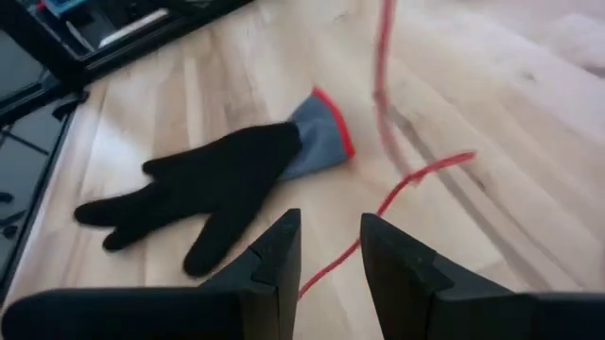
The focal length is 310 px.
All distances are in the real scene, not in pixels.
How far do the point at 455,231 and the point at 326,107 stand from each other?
12.7cm

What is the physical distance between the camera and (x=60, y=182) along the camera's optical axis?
34.8 cm

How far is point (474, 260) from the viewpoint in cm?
16.5

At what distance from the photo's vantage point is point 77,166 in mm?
356

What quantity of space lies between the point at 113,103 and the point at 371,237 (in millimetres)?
457

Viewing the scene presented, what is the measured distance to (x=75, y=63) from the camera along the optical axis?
1.573ft

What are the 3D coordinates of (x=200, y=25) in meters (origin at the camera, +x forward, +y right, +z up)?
(0.488, -0.166, 0.236)

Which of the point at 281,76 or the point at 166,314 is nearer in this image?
the point at 166,314

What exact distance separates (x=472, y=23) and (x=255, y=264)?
0.316m

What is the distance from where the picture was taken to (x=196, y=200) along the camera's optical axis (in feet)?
0.802

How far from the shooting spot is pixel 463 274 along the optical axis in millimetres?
64

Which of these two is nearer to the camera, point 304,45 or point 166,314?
point 166,314

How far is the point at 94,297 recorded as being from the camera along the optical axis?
0.112 feet

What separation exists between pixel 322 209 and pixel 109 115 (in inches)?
13.83

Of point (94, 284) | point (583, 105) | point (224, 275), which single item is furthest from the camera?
point (94, 284)

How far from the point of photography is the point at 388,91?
0.865ft

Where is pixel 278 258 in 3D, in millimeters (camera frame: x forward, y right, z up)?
(70, -6, -20)
